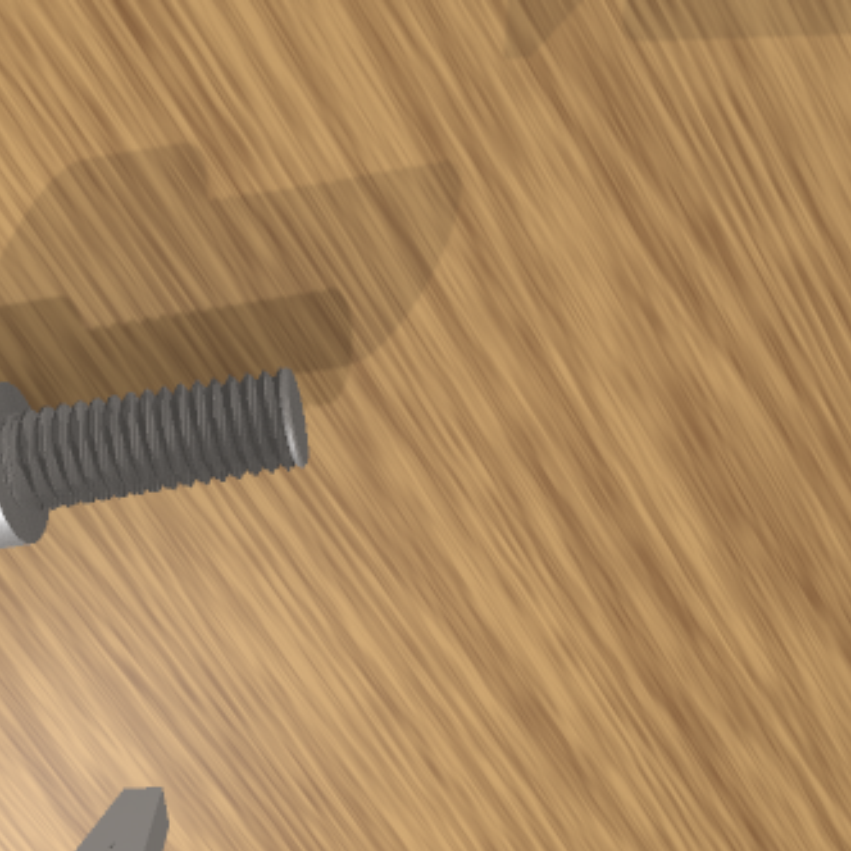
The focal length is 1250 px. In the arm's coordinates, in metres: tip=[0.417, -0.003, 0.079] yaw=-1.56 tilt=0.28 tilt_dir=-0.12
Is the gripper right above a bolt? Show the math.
Bolt: at (29, 462)
Where the gripper would land: (497, 485)
Offset right in the picture ≈ -0.087 m
Offset up in the picture ≈ 0.014 m
Picture right, in the arm's axes = (cos(yaw), sin(yaw)) = (cos(-1.56), sin(-1.56)) = (0.011, -1.000)
Picture up, in the arm's axes = (-sin(yaw), cos(yaw)) = (1.000, 0.011)
Move = offset right × picture right + offset up × picture up = -0.087 × (0.011, -1.000) + 0.014 × (1.000, 0.011) = (0.013, 0.087) m
Goal = tip + move = (0.417, -0.003) + (0.013, 0.087) = (0.430, 0.084) m
Distance to move = √(0.013² + 0.087²) = 0.088 m
Lined up (within 0.02 m)? 0.088 ≥ 0.02, so no
